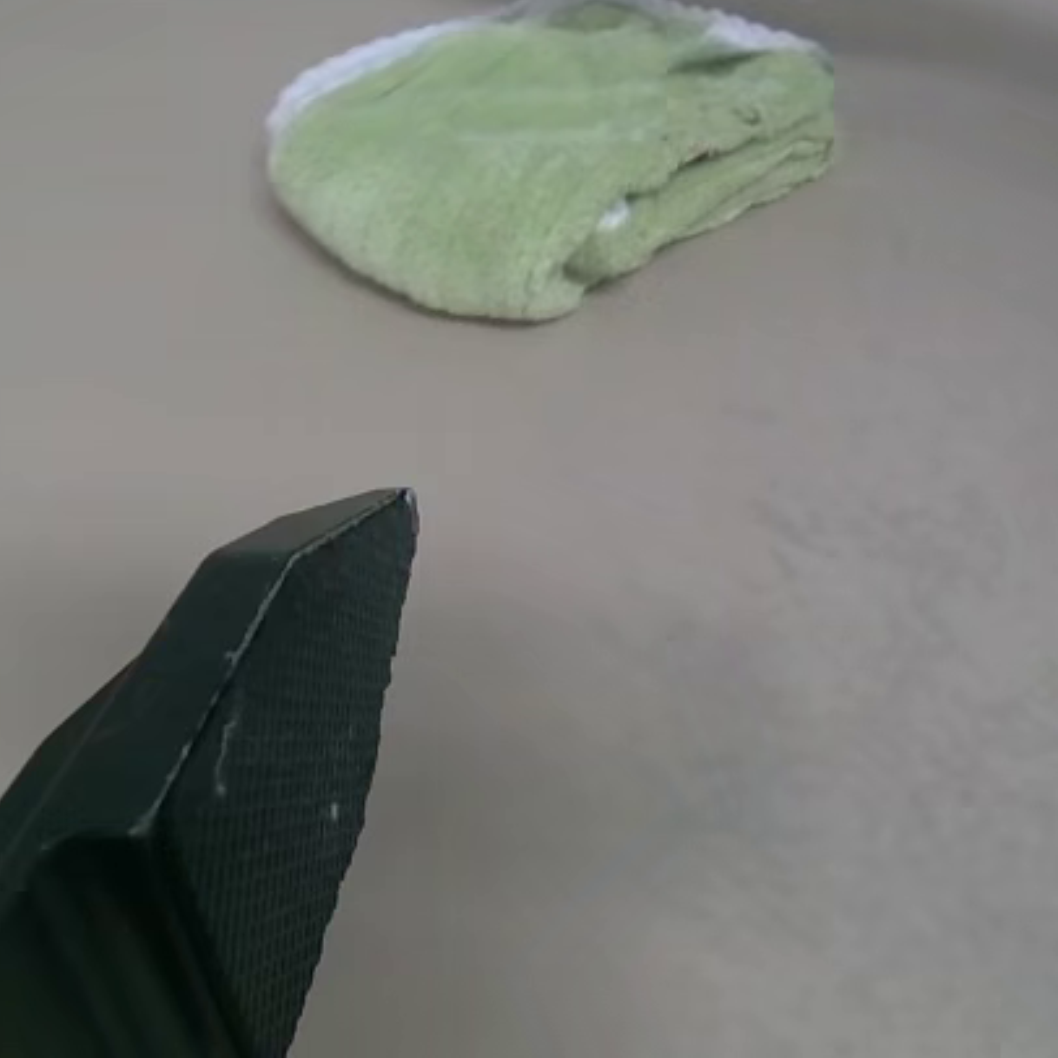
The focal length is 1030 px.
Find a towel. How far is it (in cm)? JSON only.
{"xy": [551, 160], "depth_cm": 30.6}
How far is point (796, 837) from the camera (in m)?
0.198
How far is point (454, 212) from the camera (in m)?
0.300
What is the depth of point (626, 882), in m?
0.188
